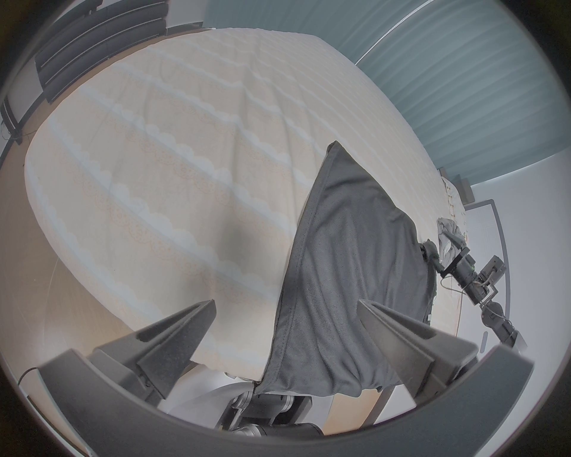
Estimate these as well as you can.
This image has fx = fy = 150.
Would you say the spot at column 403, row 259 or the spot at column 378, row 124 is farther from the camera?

The spot at column 378, row 124 sits farther back.

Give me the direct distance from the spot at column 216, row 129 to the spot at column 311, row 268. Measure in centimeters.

I get 20.7 centimetres.

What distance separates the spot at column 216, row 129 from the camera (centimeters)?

16.2 centimetres, roughly.

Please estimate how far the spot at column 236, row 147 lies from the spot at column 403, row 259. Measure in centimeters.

Best guess: 38.2 centimetres.

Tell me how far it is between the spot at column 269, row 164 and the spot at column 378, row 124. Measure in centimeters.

Around 48.8 centimetres.

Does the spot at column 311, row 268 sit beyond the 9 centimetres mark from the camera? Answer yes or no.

Yes

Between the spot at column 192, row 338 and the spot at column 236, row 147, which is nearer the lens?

Looks like the spot at column 192, row 338.

